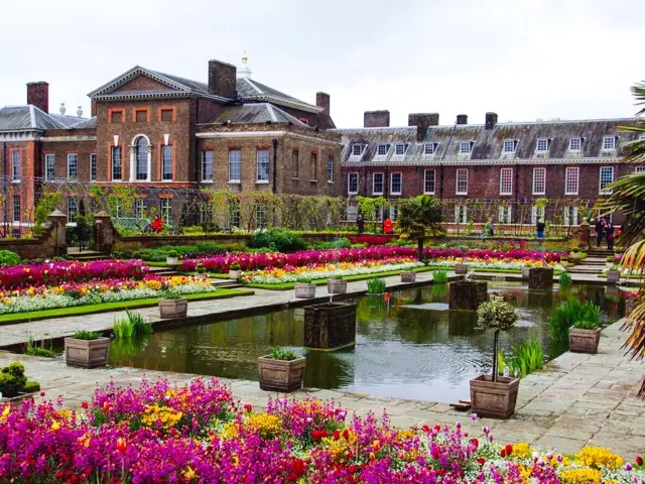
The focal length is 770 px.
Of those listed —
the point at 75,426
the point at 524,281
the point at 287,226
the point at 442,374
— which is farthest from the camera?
the point at 287,226

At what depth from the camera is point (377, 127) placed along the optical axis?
2414 inches

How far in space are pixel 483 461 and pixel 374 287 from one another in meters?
17.0

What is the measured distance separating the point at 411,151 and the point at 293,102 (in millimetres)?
10934

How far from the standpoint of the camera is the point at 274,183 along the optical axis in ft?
143

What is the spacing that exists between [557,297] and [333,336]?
12.0 m

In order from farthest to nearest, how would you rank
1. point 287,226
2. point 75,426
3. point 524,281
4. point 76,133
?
point 76,133
point 287,226
point 524,281
point 75,426

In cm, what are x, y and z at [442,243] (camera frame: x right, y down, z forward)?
(681, 9, 4375)

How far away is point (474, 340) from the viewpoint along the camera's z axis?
49.7 feet

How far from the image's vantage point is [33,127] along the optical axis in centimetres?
5109

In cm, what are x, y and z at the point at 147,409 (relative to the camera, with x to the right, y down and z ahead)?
(-166, 159, 734)

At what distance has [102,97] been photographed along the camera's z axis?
47.3 meters

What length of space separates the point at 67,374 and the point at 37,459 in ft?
16.8

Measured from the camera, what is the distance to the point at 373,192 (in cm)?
5822

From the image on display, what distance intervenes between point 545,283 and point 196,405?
2091 centimetres

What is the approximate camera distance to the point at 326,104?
6081 cm

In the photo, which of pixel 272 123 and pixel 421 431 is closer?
pixel 421 431

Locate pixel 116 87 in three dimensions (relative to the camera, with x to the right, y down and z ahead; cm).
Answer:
(-1249, -938, 4688)

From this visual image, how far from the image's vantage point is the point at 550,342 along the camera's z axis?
14961mm

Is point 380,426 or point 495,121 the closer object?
point 380,426

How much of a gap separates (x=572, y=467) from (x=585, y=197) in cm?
4783

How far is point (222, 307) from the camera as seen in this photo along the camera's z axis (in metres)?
18.4

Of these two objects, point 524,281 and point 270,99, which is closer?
point 524,281
